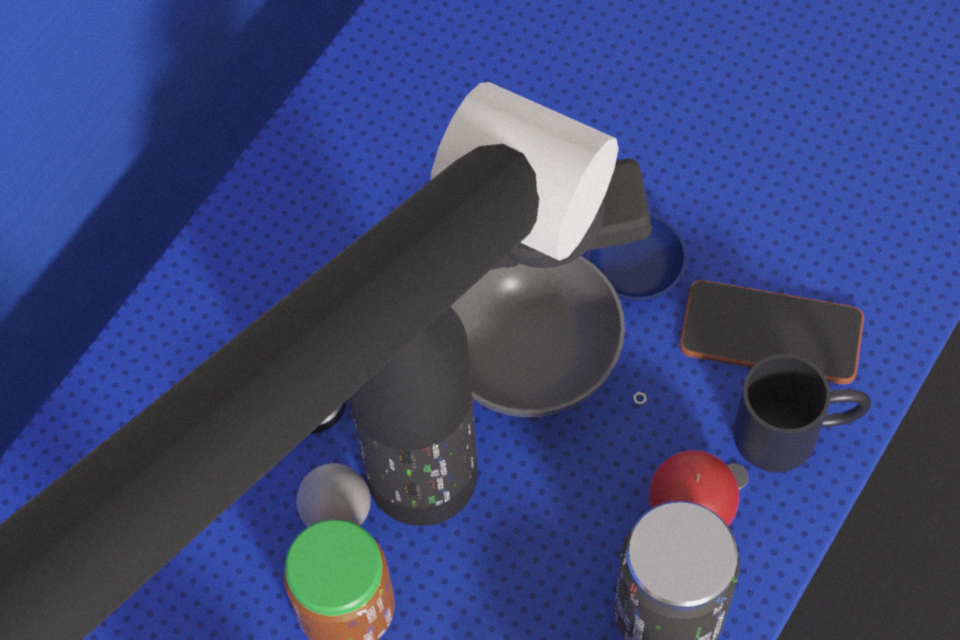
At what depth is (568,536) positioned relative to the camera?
55.67 inches

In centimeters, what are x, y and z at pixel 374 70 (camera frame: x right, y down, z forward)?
(-9.4, -22.2, 161.5)

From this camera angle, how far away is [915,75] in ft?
5.236

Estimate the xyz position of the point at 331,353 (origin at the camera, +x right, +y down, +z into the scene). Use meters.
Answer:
(-0.057, 0.013, 0.701)

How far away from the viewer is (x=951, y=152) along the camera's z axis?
5.117ft

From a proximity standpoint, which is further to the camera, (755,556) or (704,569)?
(755,556)

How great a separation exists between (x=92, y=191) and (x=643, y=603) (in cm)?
64.8

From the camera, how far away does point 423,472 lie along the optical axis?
4.339ft

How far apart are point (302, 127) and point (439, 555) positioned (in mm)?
414

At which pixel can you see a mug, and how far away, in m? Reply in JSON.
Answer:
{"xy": [788, 405], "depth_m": 1.454}

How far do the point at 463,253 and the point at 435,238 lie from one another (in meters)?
0.016

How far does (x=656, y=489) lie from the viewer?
137.7 cm

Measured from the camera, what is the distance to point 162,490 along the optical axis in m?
0.628

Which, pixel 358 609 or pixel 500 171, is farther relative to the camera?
pixel 358 609

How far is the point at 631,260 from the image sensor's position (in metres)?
1.517

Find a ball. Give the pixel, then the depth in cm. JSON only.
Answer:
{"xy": [333, 495], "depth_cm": 137.5}

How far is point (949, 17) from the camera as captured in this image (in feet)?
5.323

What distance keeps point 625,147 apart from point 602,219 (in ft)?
2.030

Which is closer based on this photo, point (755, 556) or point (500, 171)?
point (500, 171)
